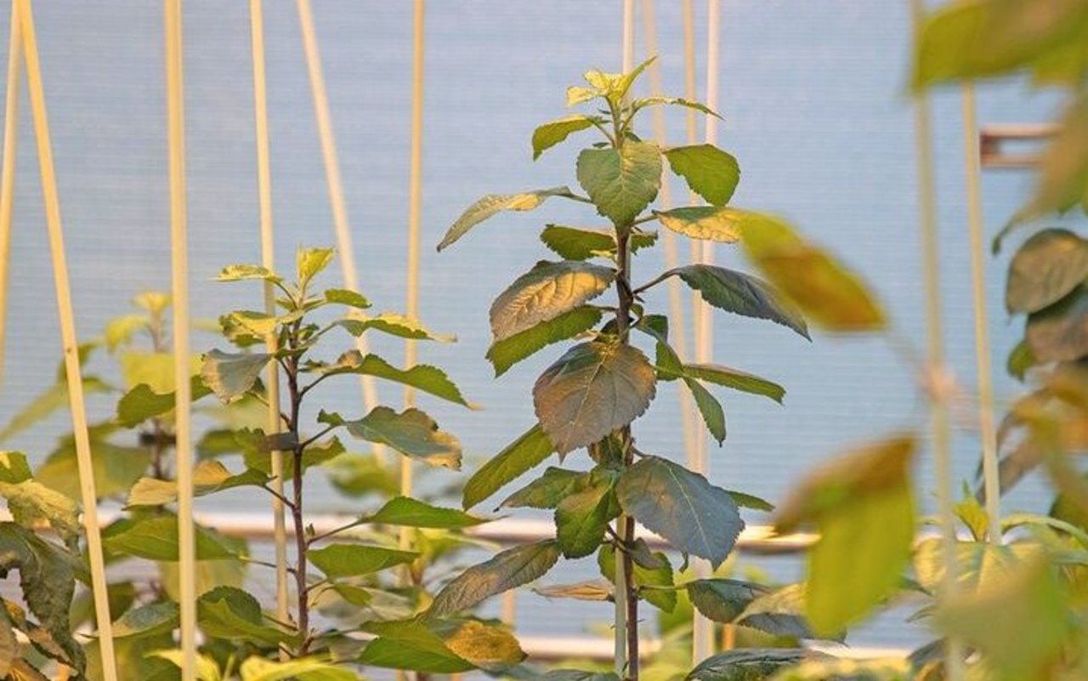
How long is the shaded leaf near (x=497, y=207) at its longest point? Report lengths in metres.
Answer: It's about 0.10 meters long.
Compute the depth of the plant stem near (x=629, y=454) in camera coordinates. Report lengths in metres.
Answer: Close to 1.68 meters.
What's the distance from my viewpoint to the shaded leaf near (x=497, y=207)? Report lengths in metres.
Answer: The camera is 1.66 meters from the shaded leaf near (x=497, y=207).
